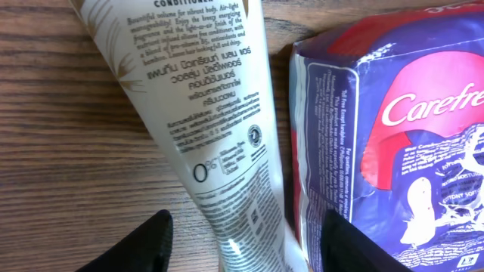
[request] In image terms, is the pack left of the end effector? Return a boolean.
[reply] False
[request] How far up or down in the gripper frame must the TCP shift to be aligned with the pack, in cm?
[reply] Up by 5.5 cm.
